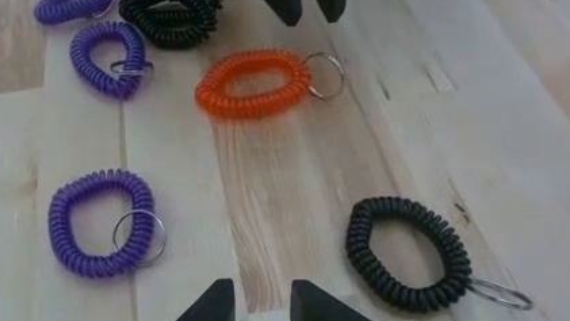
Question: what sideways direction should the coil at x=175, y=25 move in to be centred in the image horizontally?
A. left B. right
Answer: B

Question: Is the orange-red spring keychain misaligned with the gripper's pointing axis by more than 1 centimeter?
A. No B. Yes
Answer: B

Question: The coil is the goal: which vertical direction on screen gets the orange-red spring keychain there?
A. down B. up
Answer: B

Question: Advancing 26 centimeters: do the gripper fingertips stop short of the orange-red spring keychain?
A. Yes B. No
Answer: B

